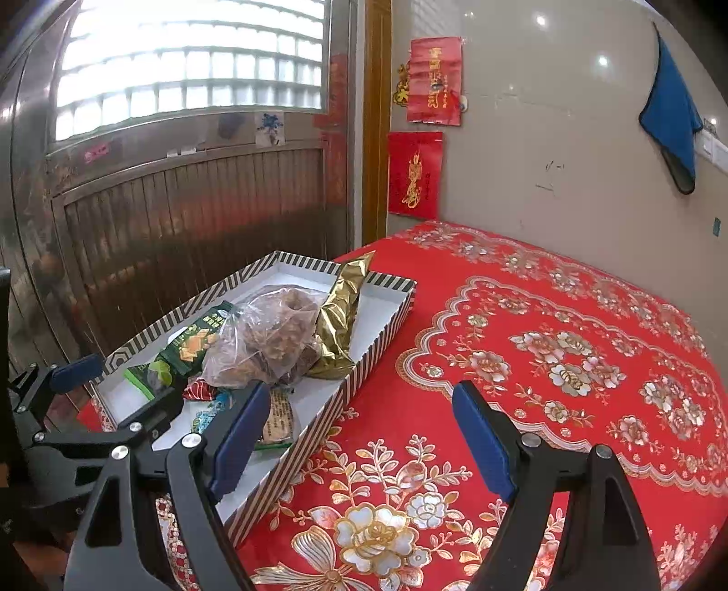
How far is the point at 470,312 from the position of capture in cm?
35.0

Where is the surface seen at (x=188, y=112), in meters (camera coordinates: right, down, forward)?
(-0.306, -0.346, 0.335)

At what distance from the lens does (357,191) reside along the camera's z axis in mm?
762

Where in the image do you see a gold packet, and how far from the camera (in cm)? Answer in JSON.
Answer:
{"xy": [341, 318], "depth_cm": 27.4}

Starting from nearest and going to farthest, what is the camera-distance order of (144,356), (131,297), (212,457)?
(212,457), (144,356), (131,297)

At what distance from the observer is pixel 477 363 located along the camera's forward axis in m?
0.268

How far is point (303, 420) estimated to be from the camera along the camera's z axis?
0.684 feet

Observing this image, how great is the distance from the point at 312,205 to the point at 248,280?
373 millimetres

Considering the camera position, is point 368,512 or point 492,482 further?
point 368,512

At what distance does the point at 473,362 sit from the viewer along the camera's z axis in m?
0.269

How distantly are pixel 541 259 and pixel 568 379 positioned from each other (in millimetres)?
397

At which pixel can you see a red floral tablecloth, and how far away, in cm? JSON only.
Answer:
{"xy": [546, 364], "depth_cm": 26.1}

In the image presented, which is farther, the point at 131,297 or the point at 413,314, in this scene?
the point at 131,297

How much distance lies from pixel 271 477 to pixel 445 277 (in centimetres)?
38.2

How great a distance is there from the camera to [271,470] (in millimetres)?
138

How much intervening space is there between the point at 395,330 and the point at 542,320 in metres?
0.222

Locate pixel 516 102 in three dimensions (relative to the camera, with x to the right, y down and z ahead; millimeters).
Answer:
(389, -512, 478)

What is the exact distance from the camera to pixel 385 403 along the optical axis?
229mm

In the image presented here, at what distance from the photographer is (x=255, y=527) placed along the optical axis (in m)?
0.130
